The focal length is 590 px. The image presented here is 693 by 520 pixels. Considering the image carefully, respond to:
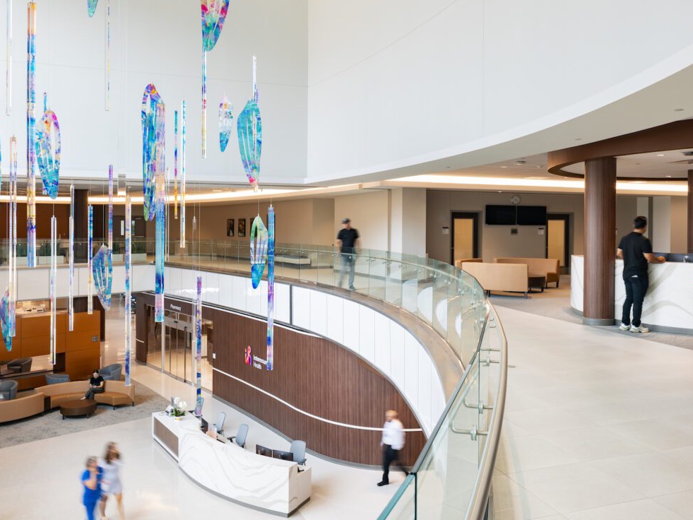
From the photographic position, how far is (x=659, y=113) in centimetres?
628

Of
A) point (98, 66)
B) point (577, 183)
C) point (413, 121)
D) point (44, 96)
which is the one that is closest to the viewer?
point (44, 96)

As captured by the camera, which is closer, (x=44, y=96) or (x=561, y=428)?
(x=561, y=428)

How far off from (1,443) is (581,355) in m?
13.5

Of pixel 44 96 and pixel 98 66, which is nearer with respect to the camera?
pixel 44 96

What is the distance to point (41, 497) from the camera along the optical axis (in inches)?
448

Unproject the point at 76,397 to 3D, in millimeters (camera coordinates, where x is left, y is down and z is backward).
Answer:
(7805, 3973, -17486)

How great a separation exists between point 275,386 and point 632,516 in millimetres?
12749

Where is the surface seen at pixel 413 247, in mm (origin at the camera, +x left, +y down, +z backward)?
(-2197, -407, -19166)

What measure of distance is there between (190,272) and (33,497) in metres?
8.77

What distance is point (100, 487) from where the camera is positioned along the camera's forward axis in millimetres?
9319

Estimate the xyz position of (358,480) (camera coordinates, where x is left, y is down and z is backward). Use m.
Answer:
(-0.26, 4.56, -12.35)

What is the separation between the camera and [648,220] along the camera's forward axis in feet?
78.0

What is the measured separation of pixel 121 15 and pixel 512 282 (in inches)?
463

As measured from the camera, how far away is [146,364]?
75.1 feet

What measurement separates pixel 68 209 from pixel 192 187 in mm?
12373

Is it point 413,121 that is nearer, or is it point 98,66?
point 413,121

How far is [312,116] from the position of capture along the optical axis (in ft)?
51.5

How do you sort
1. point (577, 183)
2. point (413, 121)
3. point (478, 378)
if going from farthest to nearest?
point (577, 183) > point (413, 121) > point (478, 378)

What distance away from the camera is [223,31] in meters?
15.2

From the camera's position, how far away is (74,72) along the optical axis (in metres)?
13.8

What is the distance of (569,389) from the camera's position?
6.31 meters

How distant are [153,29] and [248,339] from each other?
27.6 feet
